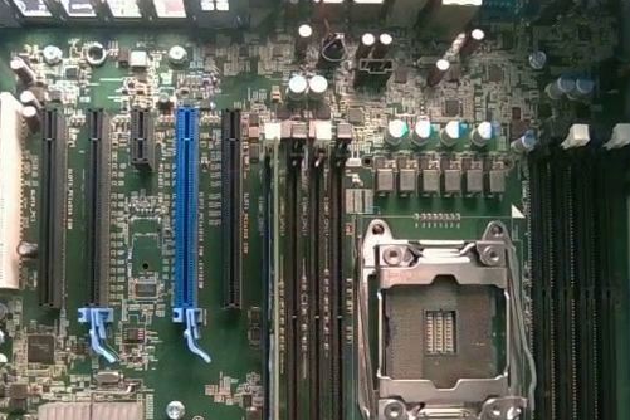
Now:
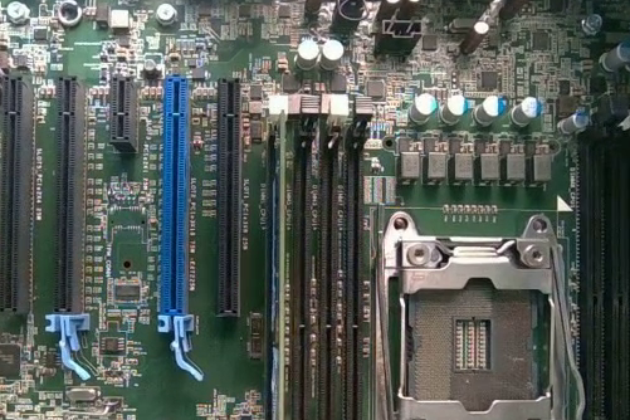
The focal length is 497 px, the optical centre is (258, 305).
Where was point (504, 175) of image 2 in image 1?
[465, 188]
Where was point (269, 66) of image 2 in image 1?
[265, 97]
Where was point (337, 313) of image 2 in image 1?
[324, 306]
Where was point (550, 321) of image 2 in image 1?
[506, 311]
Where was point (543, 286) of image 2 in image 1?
[500, 281]
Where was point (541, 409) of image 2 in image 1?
[500, 386]
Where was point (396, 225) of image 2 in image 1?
[374, 231]
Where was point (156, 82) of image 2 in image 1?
[169, 111]
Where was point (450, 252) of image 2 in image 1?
[420, 253]
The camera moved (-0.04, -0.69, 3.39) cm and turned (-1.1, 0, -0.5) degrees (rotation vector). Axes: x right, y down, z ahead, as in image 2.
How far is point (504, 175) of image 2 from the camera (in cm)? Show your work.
In image 1: (465, 188)
Lens distortion: small
Without the rotation = (465, 188) rotated by (1.1, 0, 0.5) degrees = (467, 180)
Parallax in x = 467 - 504 = -37 px
Pixels from centre = 467 - 258 = 209 px
Depth = (focal length * move right - pixels from centre * move ahead) / parallax = (497 * (-0.04) - 209 * 3.39) / (-37) = (-19.88 - 708.51) / (-37) = -728.39 / (-37) = 19.7 cm
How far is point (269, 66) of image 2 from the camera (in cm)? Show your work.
In image 1: (265, 97)
Lens distortion: small
Without the rotation = (265, 97) rotated by (1.1, 0, 0.5) degrees = (267, 86)
Parallax in y = 86 - 66 = 20 px
Pixels from centre = 86 - 305 = -219 px
Depth = (focal length * move down - pixels from centre * move ahead) / parallax = (497 * (-0.69) - (-219) * 3.39) / 20 = (-342.93 - (-742.41)) / 20 = 399.48 / 20 = 20.0 cm
